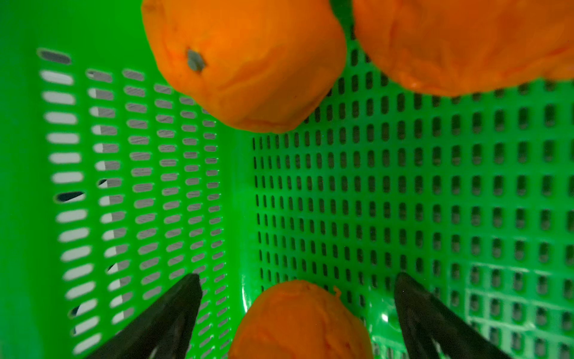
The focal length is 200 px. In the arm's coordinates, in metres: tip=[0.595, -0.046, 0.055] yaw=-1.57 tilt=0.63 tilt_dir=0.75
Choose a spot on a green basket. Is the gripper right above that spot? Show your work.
Green basket: pixel (427, 186)
Spot straight below the gripper: (292, 285)
Offset right in the picture ~ 0.056 m
Offset up in the picture ~ 0.045 m
Picture right, in the arm's axes = (cos(yaw), sin(yaw)) = (cos(-1.57), sin(-1.57)) = (0.001, -1.000)
Picture up, in the arm's axes = (-sin(yaw), cos(yaw)) = (1.000, 0.001)
Move = offset right * picture right + offset up * picture up = 0.056 * (0.001, -1.000) + 0.045 * (1.000, 0.001) = (0.045, -0.056) m
Goal = tip + move = (0.595, -0.046) + (0.045, -0.056) = (0.640, -0.102) m
Length of the move = sqrt(0.045**2 + (-0.056)**2) = 0.072 m
Lined up (within 0.02 m)? 0.072 >= 0.02, so no
